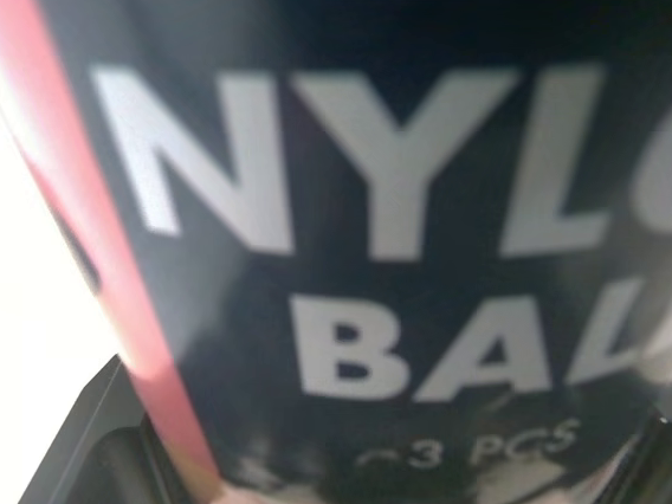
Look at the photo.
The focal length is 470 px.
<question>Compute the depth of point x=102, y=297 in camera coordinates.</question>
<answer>5.1 centimetres.</answer>
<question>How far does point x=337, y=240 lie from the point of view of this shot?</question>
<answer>3.6 centimetres.</answer>
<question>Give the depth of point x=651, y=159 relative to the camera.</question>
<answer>3.4 centimetres.</answer>
